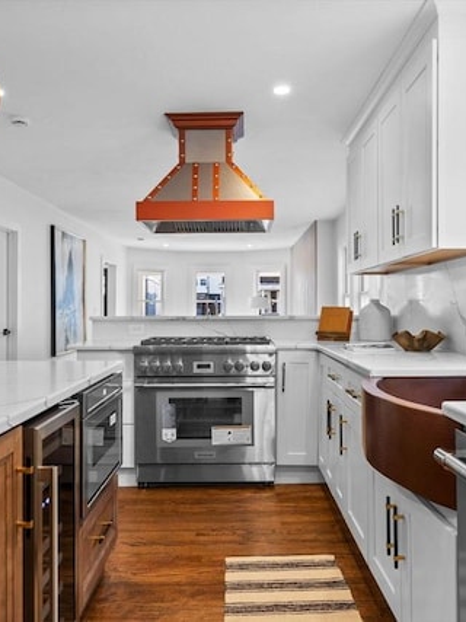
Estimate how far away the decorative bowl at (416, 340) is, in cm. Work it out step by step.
Opposite edges: (392, 339), (445, 337)
Actual span ≈ 28.4 cm
Span in the image = √((445 - 392)² + (339 - 337)²) = 53 px
Focal length ≈ 510 px
Depth = focal length × actual span / span in the image = 510 × 28.4 / 53 = 273.3 cm
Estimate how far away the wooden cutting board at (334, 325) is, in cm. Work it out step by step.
Opposite edges: (318, 323), (352, 323)
Actual span ≈ 26.0 cm
Span in the image = 352 - 318 = 34 px
Depth = focal length × actual span / span in the image = 510 × 26.0 / 34 = 390.0 cm
